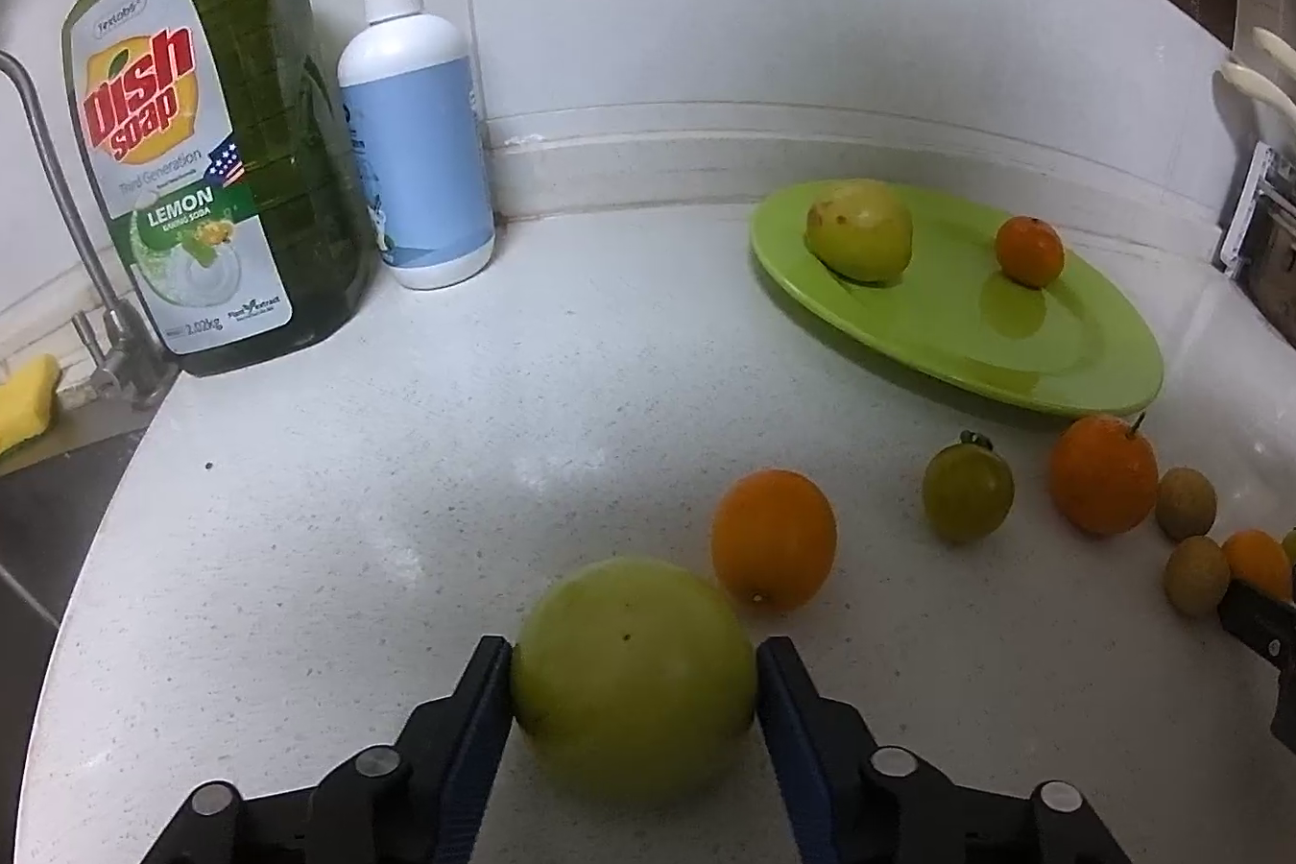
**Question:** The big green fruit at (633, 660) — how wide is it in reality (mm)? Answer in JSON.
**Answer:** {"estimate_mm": 43}

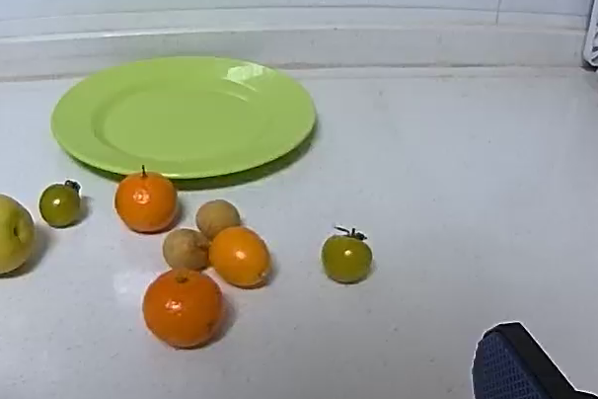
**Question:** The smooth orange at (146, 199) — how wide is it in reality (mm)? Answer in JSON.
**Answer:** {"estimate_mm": 40}

